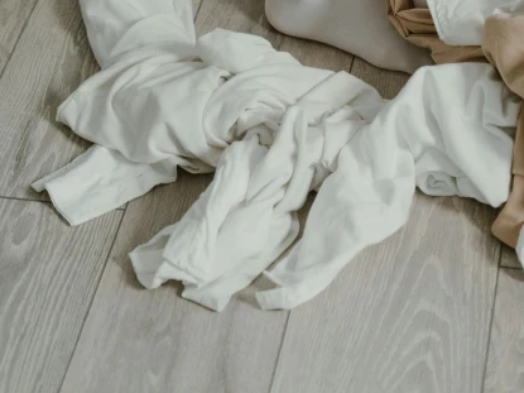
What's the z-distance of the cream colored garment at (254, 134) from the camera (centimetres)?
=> 213.8
